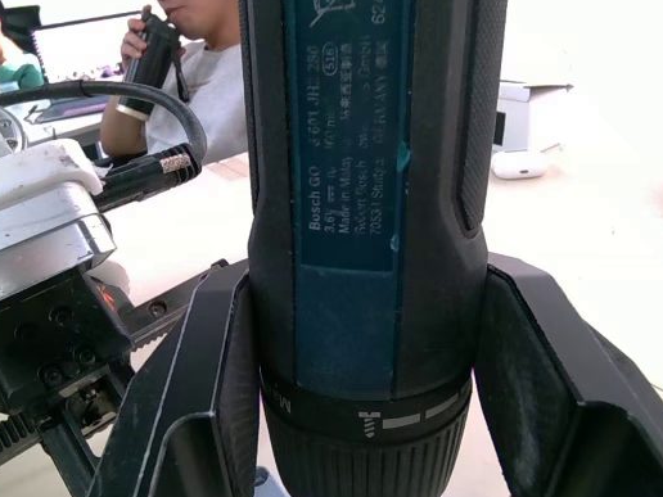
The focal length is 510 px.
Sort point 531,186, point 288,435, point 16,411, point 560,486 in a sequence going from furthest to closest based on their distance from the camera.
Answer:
point 531,186
point 16,411
point 288,435
point 560,486

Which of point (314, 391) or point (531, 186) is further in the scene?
point (531, 186)

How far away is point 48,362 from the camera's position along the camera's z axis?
5.43 inches

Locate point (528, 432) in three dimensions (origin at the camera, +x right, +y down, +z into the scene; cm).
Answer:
(2.6, 2.4, 6.6)

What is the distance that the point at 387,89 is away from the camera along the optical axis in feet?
0.202

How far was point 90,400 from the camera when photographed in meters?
0.150

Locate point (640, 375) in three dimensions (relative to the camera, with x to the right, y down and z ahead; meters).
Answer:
(0.037, 0.015, 0.062)

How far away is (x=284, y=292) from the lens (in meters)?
0.075

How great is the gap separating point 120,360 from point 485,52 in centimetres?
13.3

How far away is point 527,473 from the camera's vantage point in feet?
0.219

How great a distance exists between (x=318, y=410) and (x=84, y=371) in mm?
92

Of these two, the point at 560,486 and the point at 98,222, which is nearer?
the point at 560,486

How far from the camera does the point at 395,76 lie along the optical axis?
0.200ft

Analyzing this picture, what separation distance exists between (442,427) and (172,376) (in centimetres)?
4.6

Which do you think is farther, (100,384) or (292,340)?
(100,384)

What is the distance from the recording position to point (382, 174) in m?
0.065

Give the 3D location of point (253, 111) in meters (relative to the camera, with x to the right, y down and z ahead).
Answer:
(-0.011, -0.019, 0.068)

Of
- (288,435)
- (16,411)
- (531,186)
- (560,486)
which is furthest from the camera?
(531,186)

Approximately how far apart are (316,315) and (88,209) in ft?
0.218

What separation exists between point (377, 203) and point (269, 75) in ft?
0.070

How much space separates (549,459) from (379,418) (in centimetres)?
2.6

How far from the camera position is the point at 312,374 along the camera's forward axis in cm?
7.8

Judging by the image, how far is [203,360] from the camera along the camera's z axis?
0.063 meters
